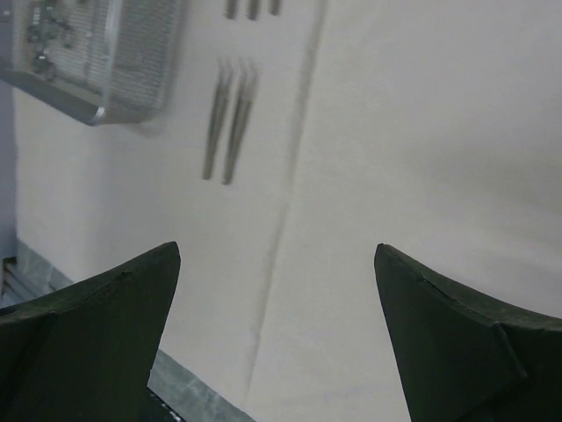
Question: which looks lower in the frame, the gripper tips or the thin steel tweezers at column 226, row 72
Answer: the gripper tips

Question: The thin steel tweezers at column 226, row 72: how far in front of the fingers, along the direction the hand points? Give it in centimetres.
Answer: 23.1

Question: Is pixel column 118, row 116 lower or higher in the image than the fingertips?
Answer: higher

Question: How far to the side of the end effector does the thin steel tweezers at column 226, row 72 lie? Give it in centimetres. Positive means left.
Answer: 5.5

